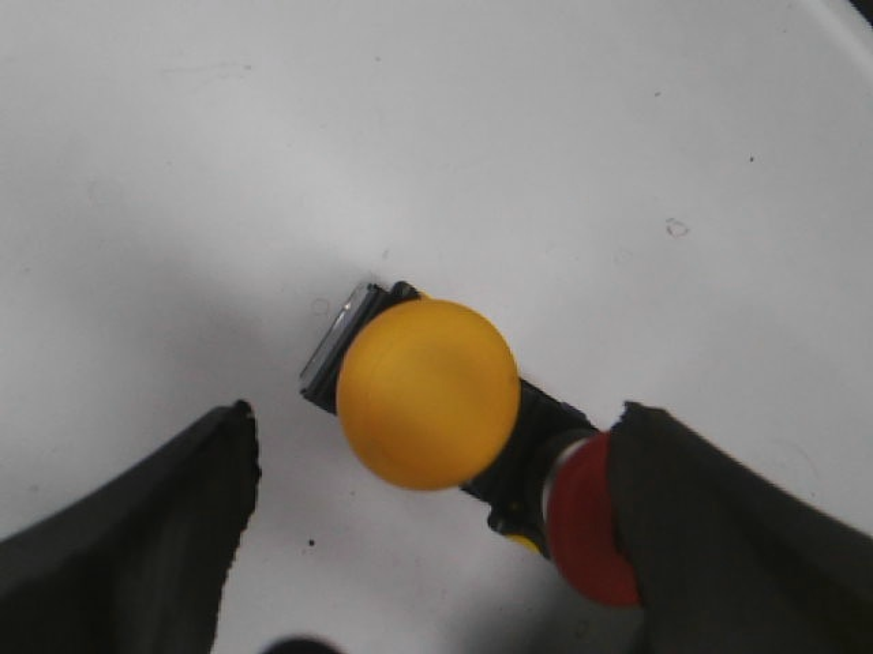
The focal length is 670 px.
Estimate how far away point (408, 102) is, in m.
0.21
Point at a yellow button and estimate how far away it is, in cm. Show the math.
Position in the image: (428, 387)
Edges: (405, 486), (451, 303)
Span in the image = √((451 - 405)² + (486 - 303)²) = 189 px
True span ≈ 3.8 cm
Distance from the camera = focal length × true span / span in the image = 670 × 3.8 / 189 = 13.5 cm
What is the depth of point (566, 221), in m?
0.23
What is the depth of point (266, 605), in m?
0.20
